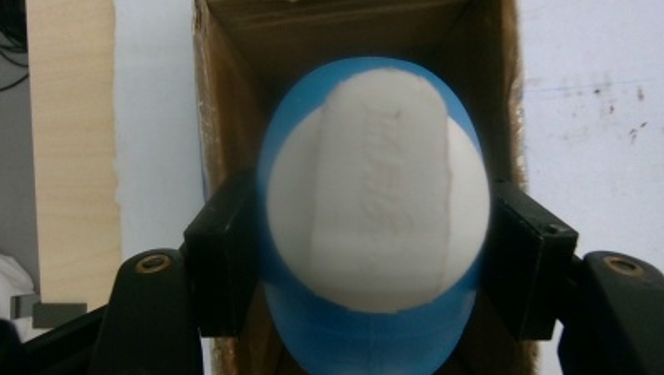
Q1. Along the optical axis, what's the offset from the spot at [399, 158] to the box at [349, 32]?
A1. 8 cm

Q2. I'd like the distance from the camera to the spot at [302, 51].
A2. 15 cm

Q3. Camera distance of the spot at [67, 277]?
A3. 30 cm

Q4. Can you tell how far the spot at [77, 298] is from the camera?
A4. 30 cm

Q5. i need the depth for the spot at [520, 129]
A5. 11 cm

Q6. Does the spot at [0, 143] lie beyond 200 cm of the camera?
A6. No

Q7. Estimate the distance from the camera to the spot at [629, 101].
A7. 27 cm

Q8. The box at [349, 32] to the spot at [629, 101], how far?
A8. 25 cm

